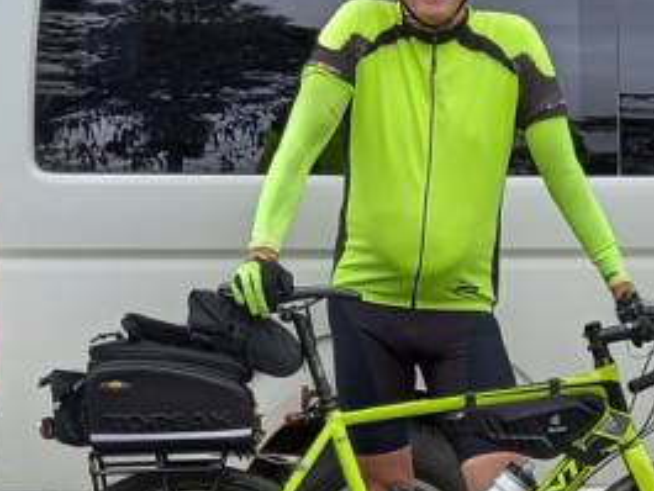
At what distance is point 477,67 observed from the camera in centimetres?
364

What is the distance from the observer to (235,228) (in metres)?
4.09

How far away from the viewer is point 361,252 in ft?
12.2

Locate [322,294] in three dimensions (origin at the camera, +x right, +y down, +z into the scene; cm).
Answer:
(-1, 10, 352)

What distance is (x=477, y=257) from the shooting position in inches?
145

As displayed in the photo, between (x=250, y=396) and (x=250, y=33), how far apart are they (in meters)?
1.07

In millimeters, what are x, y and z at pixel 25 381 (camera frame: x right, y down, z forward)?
(-703, 325, 4060)

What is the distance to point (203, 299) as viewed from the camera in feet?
11.2

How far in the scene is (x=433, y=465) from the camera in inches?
153

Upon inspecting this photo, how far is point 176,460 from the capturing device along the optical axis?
352cm

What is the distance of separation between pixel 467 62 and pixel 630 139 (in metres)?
0.72

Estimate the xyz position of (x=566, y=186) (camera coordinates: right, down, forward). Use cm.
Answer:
(53, -13, 366)

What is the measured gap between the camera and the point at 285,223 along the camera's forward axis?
3585 mm

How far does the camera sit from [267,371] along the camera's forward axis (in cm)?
345
